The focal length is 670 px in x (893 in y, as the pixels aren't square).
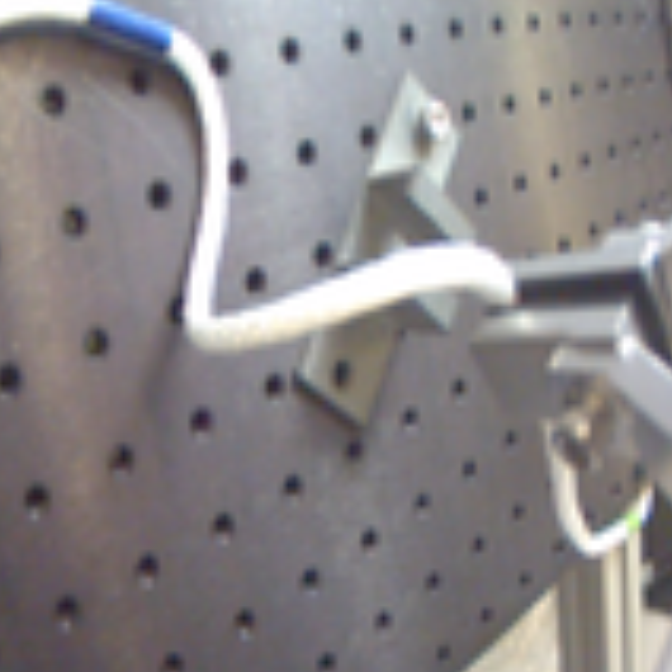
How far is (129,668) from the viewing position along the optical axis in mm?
172

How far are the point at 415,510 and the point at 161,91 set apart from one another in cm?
13.5

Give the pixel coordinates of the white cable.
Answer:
(301, 313)

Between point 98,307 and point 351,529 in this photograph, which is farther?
point 351,529

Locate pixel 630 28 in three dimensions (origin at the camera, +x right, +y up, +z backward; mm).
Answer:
(153, 121, -310)

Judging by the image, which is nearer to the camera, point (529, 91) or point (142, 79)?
point (142, 79)

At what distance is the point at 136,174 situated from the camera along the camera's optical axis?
0.170 meters

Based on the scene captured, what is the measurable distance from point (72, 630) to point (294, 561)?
7.0 centimetres

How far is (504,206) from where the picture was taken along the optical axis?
252 mm

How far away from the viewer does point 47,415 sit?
0.519 ft

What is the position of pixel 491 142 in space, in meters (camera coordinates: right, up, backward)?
(0.059, 0.056, -0.247)

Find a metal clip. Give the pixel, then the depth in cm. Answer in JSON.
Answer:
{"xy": [396, 193], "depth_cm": 19.7}

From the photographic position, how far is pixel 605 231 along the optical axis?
0.967 feet

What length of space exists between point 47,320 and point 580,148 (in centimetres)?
22.9

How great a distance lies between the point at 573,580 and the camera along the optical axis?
0.349 m

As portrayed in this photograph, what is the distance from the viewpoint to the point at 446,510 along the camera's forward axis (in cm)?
23.9

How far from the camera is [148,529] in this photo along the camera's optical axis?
0.175 m

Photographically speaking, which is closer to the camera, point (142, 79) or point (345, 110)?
point (142, 79)

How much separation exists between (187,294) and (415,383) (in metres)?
0.087
